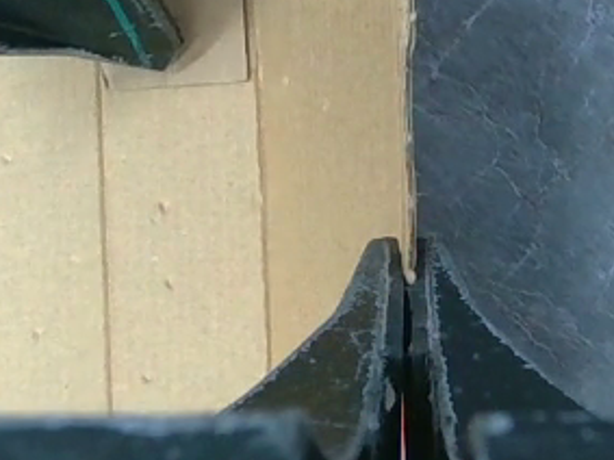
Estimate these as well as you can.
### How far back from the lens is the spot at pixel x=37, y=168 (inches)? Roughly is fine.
10 in

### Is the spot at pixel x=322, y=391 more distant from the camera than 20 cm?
no

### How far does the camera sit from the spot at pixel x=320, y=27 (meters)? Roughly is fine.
0.22 m

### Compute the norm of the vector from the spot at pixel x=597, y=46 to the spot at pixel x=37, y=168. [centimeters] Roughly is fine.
17 cm

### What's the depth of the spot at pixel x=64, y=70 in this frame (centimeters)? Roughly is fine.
26 cm

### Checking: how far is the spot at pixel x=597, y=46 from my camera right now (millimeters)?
231 mm

